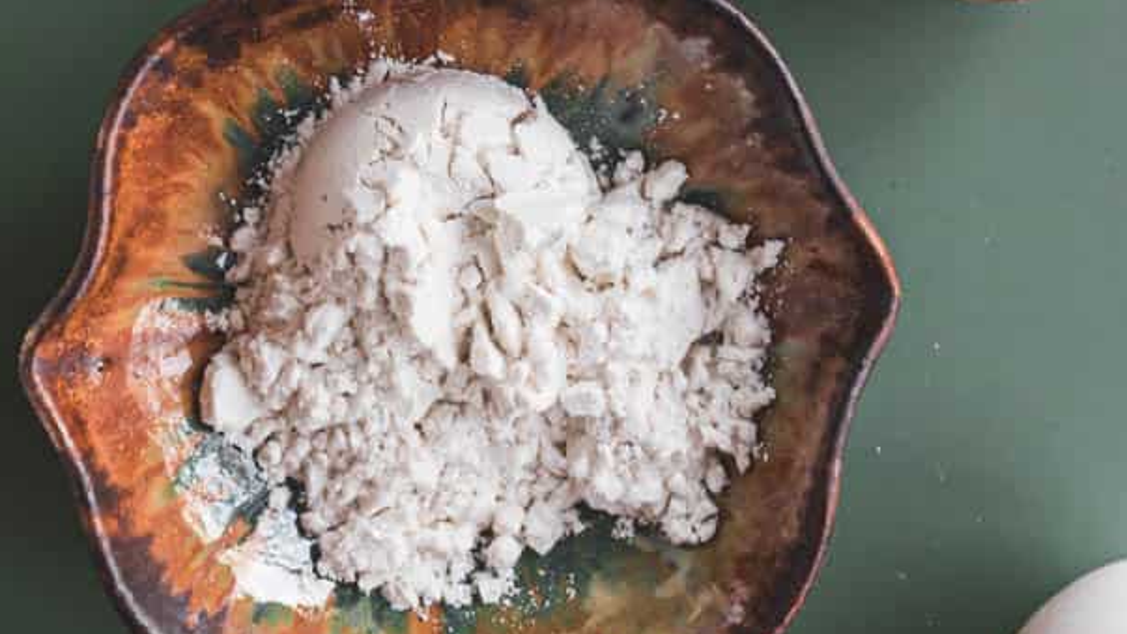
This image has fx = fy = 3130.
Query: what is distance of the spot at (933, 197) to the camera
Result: Around 44.9 cm.
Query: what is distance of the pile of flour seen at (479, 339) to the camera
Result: Around 40.5 cm.
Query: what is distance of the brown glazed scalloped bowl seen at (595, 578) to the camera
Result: Around 42.8 cm.
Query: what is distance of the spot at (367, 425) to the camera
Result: Around 41.4 cm.
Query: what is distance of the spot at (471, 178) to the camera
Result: Around 41.1 cm.
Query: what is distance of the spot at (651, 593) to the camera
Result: Around 42.6 cm.
